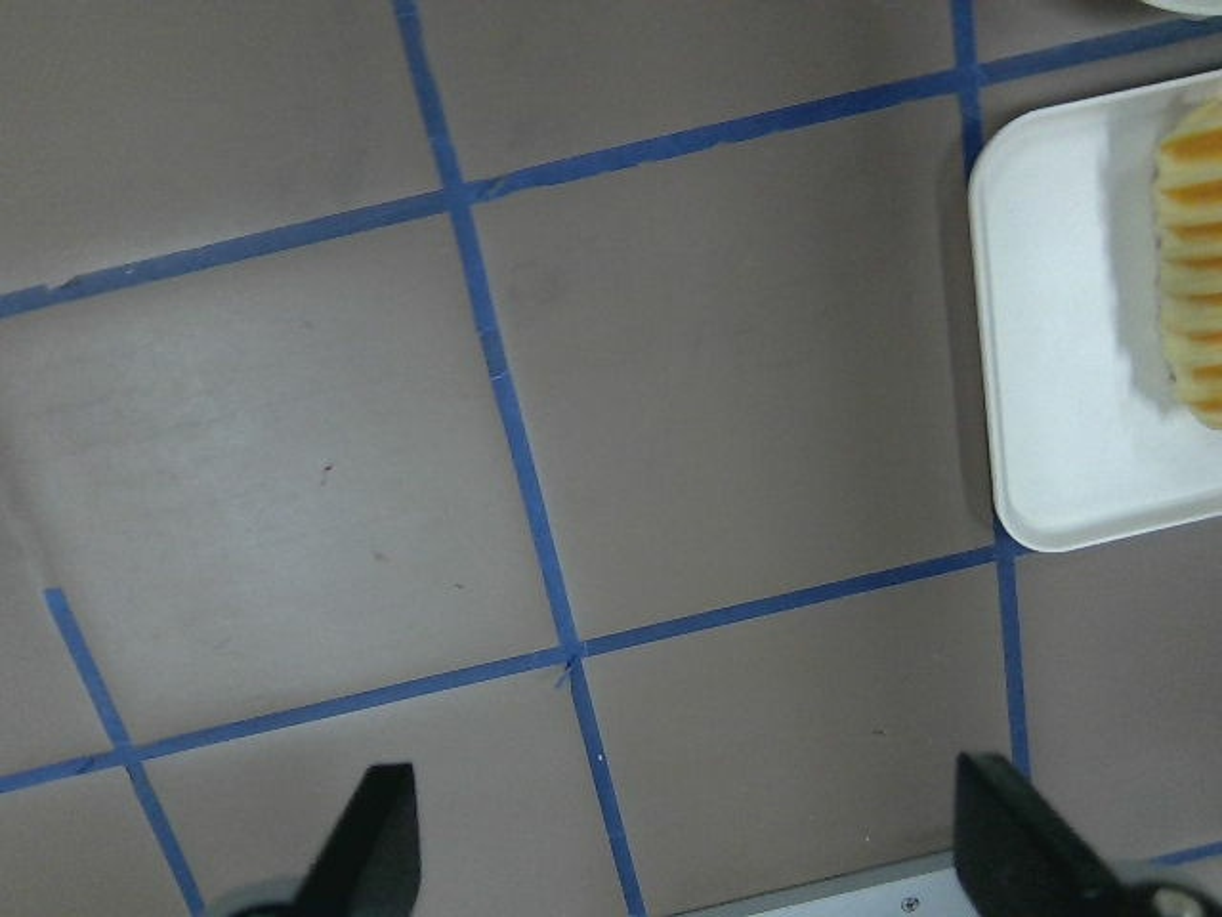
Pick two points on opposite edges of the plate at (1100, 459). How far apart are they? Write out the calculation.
Physical span ~ 22.7 cm
Edge pixels: (1095, 98), (1095, 543)
Span in the image = 543 - 98 = 445 px
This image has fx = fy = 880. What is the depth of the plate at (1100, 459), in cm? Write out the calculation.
Distance = focal length * physical span / span in the image = 880 * 22.7 / 445 = 44.9 cm
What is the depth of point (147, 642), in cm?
45.8
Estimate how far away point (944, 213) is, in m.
0.420
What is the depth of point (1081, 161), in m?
0.416
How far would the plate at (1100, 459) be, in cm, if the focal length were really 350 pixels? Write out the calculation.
Distance = focal length * physical span / span in the image = 350 * 22.7 / 445 = 17.9 cm
